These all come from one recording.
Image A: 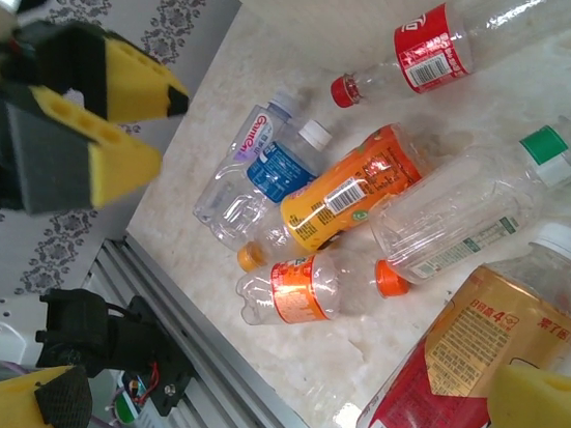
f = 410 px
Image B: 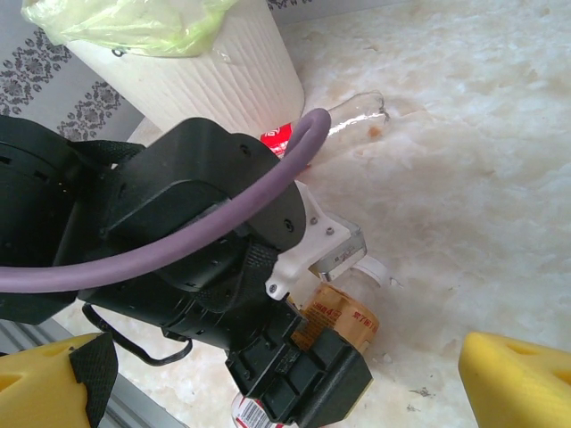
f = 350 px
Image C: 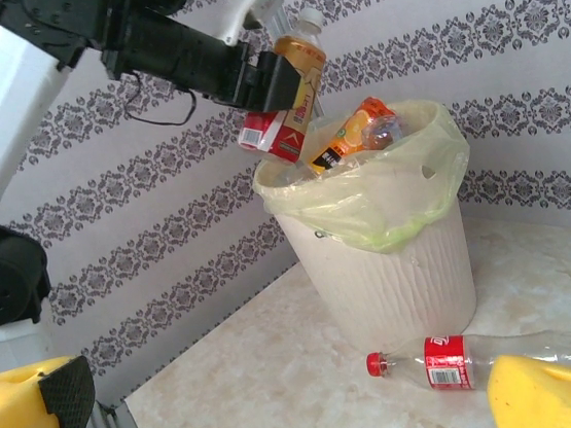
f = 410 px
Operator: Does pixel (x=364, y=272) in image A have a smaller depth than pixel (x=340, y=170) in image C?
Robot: yep
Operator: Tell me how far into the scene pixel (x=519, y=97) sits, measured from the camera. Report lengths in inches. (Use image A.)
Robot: approximately 12.9 inches
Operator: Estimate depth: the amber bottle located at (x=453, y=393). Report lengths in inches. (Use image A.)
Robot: approximately 8.7 inches
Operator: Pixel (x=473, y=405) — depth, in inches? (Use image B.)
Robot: approximately 3.5 inches
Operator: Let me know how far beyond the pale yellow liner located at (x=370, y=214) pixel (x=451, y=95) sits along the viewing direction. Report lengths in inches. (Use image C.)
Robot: approximately 10.0 inches
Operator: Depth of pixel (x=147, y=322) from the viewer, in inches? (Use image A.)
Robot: approximately 21.8 inches
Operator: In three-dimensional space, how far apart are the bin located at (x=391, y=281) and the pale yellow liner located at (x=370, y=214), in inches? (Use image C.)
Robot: approximately 4.0 inches
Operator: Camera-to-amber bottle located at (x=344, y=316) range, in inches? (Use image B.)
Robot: approximately 11.4 inches
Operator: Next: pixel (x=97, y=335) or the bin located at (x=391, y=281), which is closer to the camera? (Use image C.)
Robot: the bin located at (x=391, y=281)
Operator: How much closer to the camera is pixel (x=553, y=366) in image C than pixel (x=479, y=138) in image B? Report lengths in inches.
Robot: 12.2 inches
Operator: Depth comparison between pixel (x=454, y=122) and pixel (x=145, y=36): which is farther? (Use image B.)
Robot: pixel (x=454, y=122)
